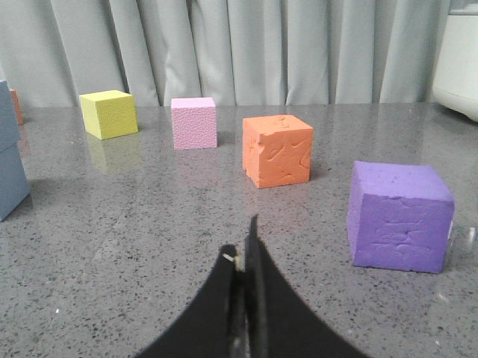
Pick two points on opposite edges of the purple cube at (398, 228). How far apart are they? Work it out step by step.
Physical size: about 7.9 cm
Opposite edges: (395, 269), (405, 165)
Size in the image = sqrt((405 - 395)^2 + (269 - 165)^2) = 104 px
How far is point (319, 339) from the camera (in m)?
0.07
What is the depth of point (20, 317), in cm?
23.0
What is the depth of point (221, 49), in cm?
71.7
